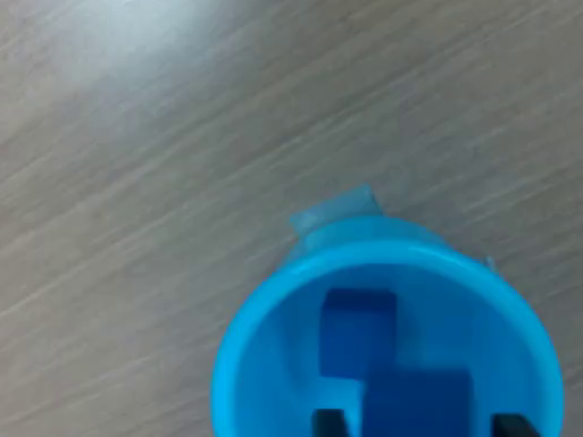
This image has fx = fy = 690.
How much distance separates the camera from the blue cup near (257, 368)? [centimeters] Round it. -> Estimated at 24 cm.
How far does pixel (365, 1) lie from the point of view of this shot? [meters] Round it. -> Somewhere near 0.25 m.
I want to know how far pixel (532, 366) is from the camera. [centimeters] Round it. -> Close to 20 cm.
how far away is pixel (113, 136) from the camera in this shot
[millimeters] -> It's 264 mm away.
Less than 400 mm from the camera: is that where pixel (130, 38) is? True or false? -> true
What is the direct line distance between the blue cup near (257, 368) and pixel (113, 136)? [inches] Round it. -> 4 in or so.
